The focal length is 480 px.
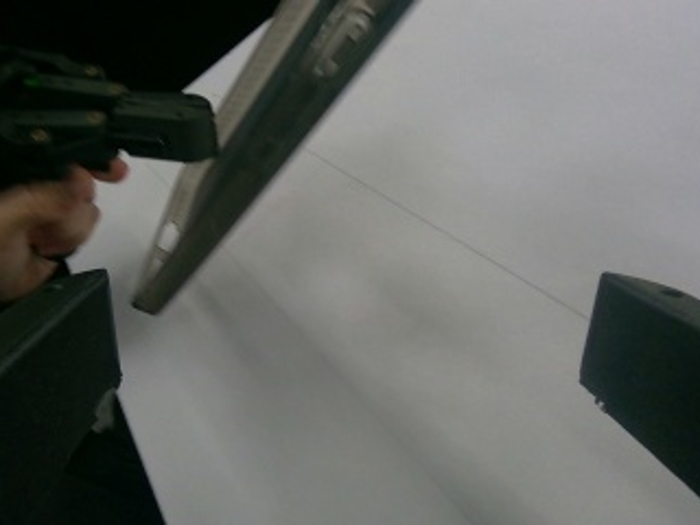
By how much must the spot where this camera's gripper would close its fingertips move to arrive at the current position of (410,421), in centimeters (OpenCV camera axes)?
(2.8, 6.2, 9.7)

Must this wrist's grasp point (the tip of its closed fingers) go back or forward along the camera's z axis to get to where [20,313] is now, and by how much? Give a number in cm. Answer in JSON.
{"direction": "back", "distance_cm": 4.5}

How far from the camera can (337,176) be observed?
32.3 cm

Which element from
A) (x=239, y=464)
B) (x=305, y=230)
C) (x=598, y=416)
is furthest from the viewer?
(x=305, y=230)

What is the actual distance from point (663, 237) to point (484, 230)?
0.075 metres

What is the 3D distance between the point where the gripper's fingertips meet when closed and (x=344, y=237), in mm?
177

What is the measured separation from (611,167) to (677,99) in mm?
51

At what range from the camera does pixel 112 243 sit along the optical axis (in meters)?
0.380

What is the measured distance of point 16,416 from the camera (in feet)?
0.185

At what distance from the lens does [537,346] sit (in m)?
0.208

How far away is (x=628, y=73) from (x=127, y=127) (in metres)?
0.265

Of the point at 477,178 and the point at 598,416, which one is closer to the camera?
the point at 598,416

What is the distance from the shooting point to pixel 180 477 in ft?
0.769

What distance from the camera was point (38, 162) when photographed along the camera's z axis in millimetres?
181

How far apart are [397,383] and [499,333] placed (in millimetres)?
51

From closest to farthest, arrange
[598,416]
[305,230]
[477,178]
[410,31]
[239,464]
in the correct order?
[598,416] < [239,464] < [477,178] < [305,230] < [410,31]

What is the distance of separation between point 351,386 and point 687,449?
0.536 feet

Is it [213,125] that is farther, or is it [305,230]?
[305,230]

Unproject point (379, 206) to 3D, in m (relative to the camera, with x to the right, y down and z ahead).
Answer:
(0.017, -0.034, 0.292)

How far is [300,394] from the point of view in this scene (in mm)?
237

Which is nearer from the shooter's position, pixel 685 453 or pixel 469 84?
pixel 685 453

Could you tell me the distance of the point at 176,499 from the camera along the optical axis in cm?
22.9

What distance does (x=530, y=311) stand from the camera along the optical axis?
0.218 metres

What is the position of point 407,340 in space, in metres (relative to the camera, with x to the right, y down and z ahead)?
(0.027, 0.037, 0.232)

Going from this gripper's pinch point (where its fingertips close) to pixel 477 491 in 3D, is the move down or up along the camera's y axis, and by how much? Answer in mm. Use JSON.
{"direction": "down", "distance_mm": 80}

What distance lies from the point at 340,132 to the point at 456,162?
3.92 inches

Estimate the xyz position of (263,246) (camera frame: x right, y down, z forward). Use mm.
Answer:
(-58, -11, 311)
